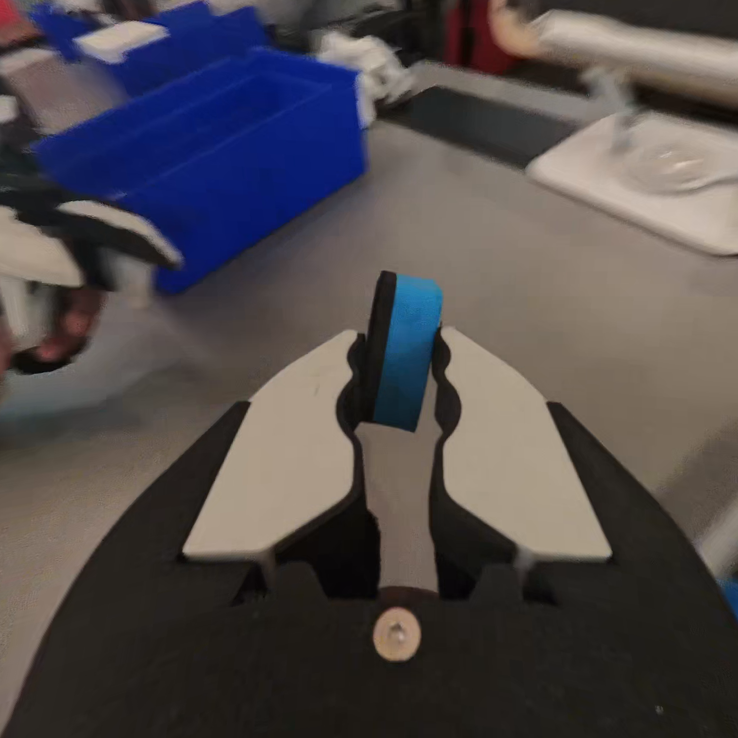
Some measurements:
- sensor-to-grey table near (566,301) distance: 0.299m
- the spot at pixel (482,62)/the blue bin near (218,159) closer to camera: the blue bin near (218,159)
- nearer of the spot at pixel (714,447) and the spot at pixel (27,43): the spot at pixel (714,447)
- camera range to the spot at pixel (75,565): 0.263m
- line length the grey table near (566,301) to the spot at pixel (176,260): 0.278m
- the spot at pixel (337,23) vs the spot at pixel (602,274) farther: the spot at pixel (337,23)
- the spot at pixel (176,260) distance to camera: 0.239m
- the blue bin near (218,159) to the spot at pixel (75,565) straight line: 0.319m
